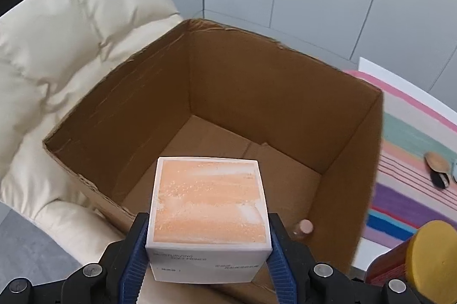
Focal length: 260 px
**What depth does the camera see the cream padded armchair at?**
30.5 cm

**Test: the cardboard box at [208, 226] width greater than 8.6 cm?**
no

**Tell me how far into the scene the cardboard box at [208, 226] sits, measured from the camera.**
10.3 cm

